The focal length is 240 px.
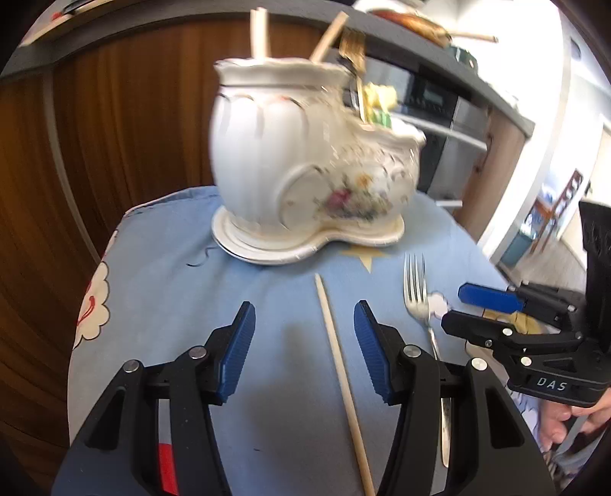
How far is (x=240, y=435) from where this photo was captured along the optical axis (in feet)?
0.308

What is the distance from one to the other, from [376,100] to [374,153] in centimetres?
8.3

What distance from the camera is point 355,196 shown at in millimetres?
166

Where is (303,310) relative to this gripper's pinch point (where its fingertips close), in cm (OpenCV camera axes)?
(0.1, 0.8, 3.2)

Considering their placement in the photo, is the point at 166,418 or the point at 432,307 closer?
the point at 166,418

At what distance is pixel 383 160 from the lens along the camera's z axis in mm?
151

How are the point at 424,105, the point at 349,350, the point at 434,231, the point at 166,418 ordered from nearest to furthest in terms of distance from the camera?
1. the point at 166,418
2. the point at 349,350
3. the point at 434,231
4. the point at 424,105

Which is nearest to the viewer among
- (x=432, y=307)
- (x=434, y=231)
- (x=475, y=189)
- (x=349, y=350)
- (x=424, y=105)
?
(x=349, y=350)

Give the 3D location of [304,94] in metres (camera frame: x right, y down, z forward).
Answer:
(0.001, -0.082, 0.104)

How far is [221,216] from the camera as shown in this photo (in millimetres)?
198

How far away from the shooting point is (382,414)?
0.110 m

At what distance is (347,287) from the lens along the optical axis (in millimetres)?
184

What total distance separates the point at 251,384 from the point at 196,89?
0.378 metres

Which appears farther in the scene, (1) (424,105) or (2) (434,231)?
(1) (424,105)

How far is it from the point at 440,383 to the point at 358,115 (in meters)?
0.210

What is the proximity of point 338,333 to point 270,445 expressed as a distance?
0.087m

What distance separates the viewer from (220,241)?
0.175 metres

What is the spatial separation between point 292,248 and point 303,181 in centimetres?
6.0

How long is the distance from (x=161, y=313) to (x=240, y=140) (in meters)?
0.123

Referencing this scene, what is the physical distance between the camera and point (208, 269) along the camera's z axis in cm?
17.3

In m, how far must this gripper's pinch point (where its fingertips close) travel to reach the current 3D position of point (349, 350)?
0.046

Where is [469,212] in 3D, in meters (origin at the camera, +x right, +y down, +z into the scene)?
(0.668, -0.150, 0.759)

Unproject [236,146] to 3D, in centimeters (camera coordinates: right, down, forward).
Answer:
(-3.6, -5.8, 11.8)

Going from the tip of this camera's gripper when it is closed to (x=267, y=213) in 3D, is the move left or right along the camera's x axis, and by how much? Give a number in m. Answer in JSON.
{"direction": "left", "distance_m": 0.022}

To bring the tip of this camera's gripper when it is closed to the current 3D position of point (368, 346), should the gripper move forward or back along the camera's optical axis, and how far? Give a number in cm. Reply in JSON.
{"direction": "back", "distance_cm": 3.8}

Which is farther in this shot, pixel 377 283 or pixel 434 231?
pixel 434 231

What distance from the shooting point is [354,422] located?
10.6 cm
